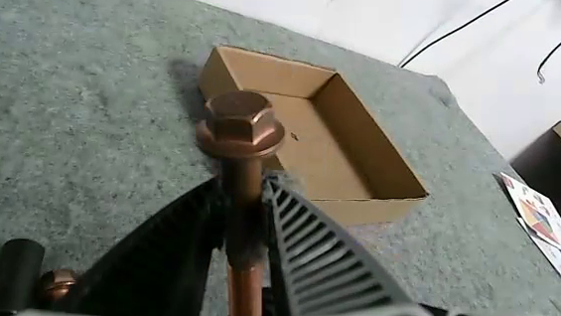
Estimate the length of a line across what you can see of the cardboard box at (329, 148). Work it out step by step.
Real span ≈ 18.8 cm
Edge pixels: (237, 47), (394, 219)
Apparent span = √((394 - 237)² + (219 - 47)²) = 233 px
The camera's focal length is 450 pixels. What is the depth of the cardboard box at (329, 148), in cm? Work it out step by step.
Distance from the camera = focal length × real span / apparent span = 450 × 18.8 / 233 = 36.3 cm
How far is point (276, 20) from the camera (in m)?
0.56
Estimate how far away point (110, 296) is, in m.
0.09
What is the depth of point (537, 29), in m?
0.78
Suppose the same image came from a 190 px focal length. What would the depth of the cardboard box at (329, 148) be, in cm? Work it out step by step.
Distance from the camera = focal length × real span / apparent span = 190 × 18.8 / 233 = 15.3 cm
